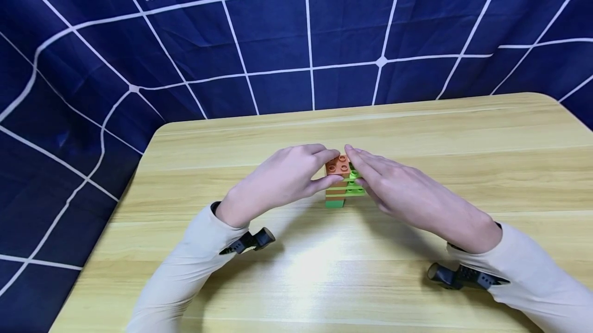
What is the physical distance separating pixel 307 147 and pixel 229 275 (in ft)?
0.94

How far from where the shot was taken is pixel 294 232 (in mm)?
393

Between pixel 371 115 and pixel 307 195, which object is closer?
pixel 307 195

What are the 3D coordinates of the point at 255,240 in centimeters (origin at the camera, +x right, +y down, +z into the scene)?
(-4.6, 11.1, 29.1)

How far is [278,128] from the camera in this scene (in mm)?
561

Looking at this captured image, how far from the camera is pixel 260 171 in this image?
9.96 inches

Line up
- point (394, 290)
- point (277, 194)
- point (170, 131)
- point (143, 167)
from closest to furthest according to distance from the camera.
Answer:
point (277, 194) < point (394, 290) < point (143, 167) < point (170, 131)

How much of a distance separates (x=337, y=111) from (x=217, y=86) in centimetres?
31.7

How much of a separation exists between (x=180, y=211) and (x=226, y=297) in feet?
0.68

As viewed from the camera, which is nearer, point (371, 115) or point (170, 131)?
point (371, 115)

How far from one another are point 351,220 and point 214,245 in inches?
9.87

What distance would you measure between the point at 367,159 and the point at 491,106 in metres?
0.46

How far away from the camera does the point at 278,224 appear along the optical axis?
1.305ft

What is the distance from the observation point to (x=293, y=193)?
0.808 feet

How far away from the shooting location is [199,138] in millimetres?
574

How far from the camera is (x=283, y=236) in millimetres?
389

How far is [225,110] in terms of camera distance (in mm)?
598

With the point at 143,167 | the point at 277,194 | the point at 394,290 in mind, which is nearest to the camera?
the point at 277,194

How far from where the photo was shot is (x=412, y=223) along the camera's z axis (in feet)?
0.80

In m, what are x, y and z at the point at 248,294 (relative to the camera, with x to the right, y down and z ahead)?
(-0.066, 0.232, 0.349)

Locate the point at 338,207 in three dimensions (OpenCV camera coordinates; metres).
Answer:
(0.092, 0.087, 0.406)

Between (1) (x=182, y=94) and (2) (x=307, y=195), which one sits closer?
(2) (x=307, y=195)

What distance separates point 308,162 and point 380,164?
0.328 ft
